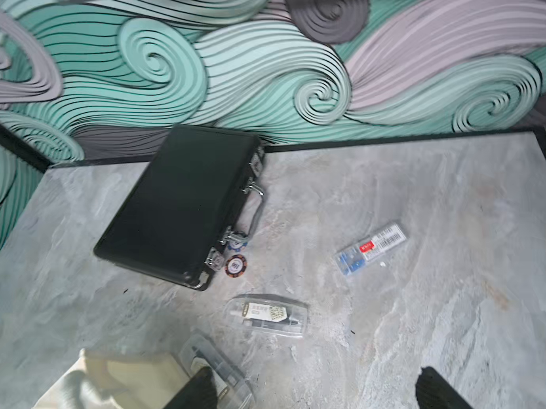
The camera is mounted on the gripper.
Input: Would the left arm have the shorter reach to the canvas bag at (141, 382), if arms stood at the photo's left and right edges?
Output: yes
Input: Compared with the right side of the image, does the left side show more or less of the black briefcase?
Output: more
